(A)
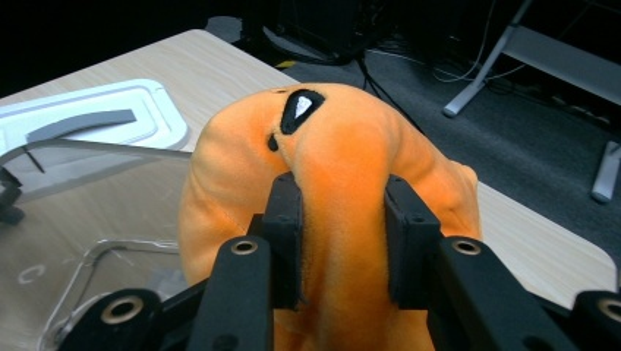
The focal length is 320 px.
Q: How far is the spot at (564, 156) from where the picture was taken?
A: 160.3 centimeters
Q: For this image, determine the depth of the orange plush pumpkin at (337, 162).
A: 9.0 centimeters
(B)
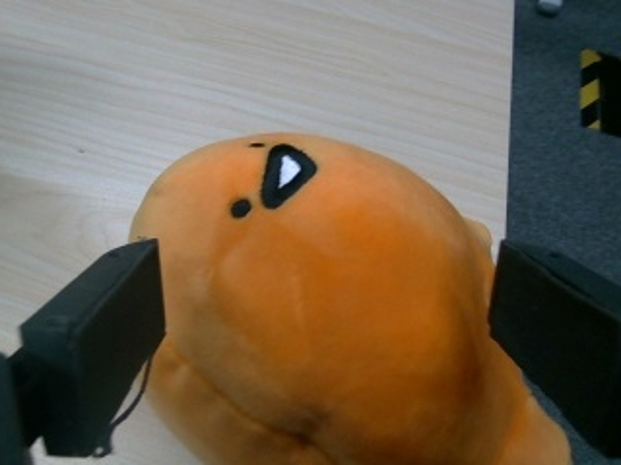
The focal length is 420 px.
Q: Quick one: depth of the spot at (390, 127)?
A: 27.7 centimeters
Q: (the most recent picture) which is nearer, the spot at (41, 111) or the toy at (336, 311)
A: the toy at (336, 311)
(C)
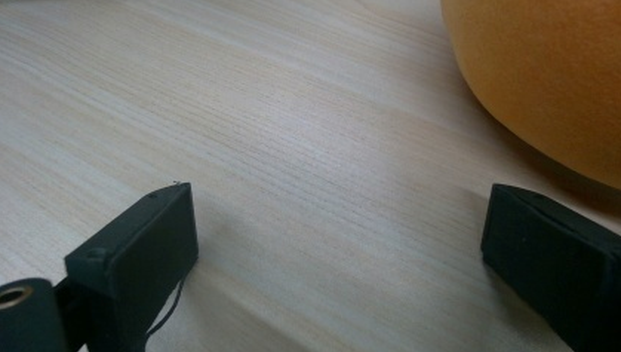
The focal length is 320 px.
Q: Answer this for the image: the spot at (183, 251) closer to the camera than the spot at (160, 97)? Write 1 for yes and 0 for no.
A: 1
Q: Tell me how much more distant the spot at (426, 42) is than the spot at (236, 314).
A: 5.0 centimeters
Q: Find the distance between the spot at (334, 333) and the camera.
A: 9.3 centimeters
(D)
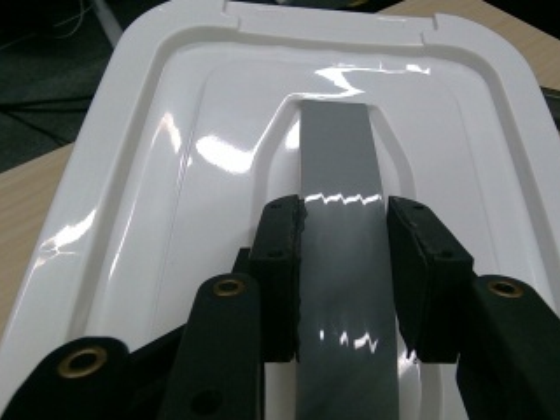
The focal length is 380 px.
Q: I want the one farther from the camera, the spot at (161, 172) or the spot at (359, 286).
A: the spot at (161, 172)
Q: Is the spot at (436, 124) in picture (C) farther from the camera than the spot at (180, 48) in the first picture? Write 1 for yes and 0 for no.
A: 0
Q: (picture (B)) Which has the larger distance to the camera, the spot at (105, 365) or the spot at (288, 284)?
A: the spot at (288, 284)
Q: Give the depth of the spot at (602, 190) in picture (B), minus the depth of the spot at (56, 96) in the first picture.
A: 66.8 centimeters
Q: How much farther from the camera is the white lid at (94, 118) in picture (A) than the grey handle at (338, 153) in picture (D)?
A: 31.3 centimeters
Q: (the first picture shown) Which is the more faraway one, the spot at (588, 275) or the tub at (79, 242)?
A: the spot at (588, 275)
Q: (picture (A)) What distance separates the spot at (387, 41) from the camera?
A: 208.1 centimeters
